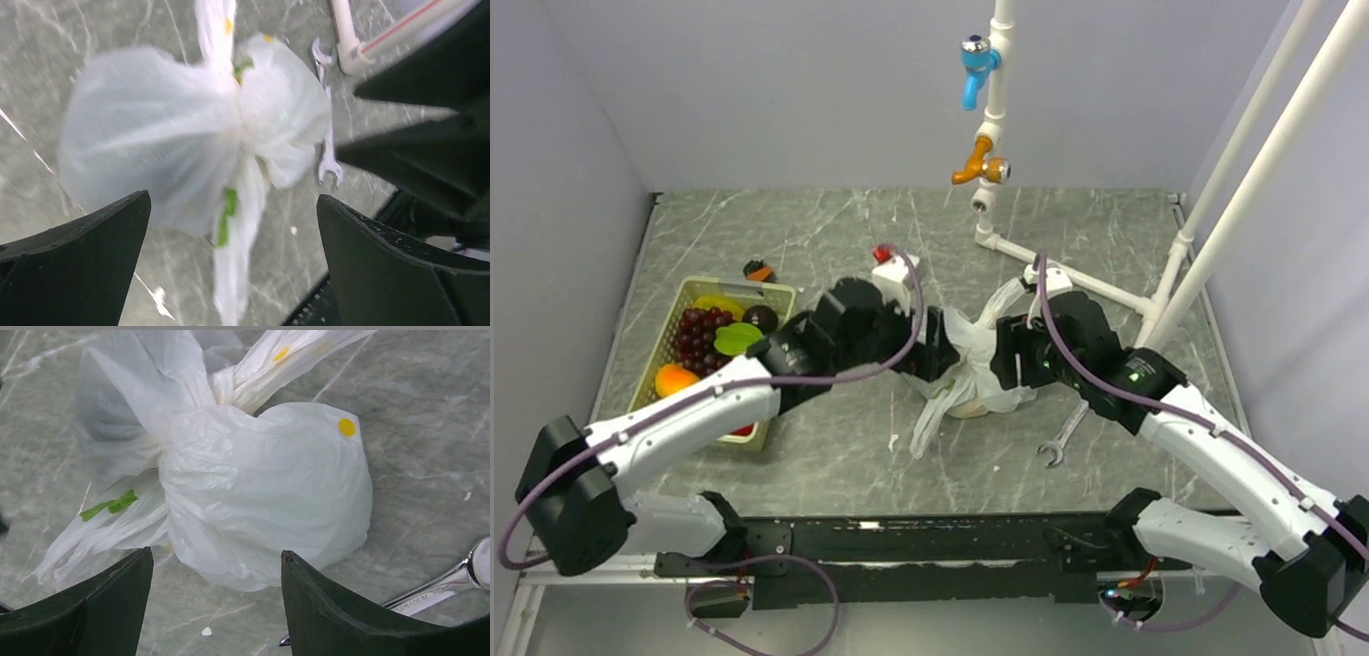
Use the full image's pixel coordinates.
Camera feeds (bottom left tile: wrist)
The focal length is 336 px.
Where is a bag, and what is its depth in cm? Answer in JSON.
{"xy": [256, 492], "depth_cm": 17.6}
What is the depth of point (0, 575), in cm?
37.2
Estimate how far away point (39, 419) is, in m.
0.362
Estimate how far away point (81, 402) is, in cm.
22.9
